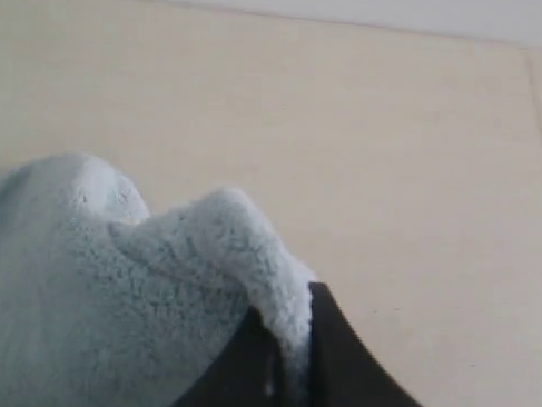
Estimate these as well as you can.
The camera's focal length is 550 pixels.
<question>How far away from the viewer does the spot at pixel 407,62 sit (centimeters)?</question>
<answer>55.7 cm</answer>
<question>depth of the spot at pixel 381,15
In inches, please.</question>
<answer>21.6 in</answer>
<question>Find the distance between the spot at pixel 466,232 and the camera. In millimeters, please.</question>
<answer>502 mm</answer>
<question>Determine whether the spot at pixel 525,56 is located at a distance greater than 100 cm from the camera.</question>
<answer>No</answer>
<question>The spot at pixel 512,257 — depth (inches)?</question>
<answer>19.9 in</answer>
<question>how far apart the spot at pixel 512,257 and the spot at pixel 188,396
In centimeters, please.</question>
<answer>48.8 cm</answer>
